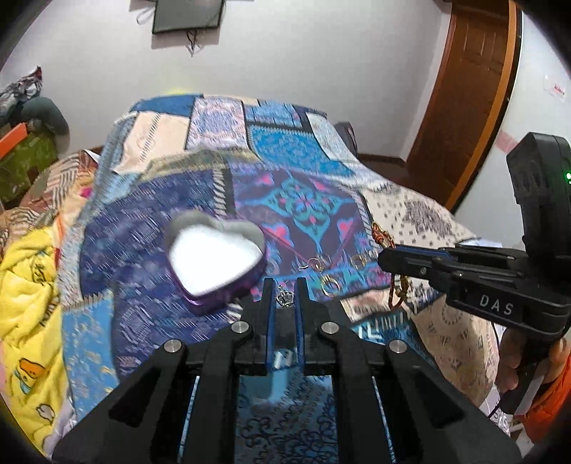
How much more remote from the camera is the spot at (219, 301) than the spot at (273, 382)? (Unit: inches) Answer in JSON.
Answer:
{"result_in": 1.4}
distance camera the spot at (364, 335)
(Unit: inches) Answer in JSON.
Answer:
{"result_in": 7.0}
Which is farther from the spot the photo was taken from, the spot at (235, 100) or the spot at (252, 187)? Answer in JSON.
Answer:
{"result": "spot at (235, 100)"}
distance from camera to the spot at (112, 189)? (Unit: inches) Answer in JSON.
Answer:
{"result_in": 10.8}
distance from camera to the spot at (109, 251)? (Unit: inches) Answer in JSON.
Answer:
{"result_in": 7.3}
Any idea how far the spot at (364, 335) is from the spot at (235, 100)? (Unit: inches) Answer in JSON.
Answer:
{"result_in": 30.9}
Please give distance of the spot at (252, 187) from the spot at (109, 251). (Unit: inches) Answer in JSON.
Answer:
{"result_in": 7.9}
